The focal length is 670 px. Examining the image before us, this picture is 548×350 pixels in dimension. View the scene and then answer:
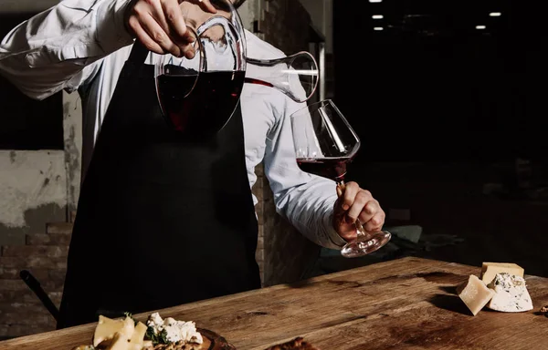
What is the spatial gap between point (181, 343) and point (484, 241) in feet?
20.3

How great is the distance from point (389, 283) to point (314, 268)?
169 inches

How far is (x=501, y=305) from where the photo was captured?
1346 mm

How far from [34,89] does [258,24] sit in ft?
5.88

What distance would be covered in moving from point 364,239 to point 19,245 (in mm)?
2541

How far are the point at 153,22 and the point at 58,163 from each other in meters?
2.56

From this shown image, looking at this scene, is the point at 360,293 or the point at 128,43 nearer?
the point at 128,43

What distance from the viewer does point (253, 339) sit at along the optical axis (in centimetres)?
116

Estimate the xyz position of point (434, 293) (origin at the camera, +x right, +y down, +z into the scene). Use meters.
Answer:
(0.35, 0.26, 1.47)

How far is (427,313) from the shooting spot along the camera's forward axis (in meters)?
1.33

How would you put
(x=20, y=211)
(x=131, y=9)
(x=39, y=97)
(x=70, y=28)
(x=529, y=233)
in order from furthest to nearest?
(x=529, y=233) > (x=20, y=211) > (x=39, y=97) > (x=70, y=28) > (x=131, y=9)

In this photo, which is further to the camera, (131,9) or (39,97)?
(39,97)

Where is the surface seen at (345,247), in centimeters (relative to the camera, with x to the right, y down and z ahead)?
(16, 16, 148)

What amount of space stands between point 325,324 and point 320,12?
221 inches

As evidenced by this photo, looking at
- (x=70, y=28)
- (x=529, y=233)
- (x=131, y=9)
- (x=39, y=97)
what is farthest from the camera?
(x=529, y=233)

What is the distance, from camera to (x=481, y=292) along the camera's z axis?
1326 millimetres

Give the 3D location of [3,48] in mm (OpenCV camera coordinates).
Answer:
(-590, -275, 1460)

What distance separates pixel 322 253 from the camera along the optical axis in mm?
6246

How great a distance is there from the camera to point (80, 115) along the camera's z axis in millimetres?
3332

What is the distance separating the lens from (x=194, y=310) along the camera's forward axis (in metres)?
1.32

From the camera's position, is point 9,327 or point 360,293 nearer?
point 360,293

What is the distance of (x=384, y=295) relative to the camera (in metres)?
1.44

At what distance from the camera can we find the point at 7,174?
346 cm
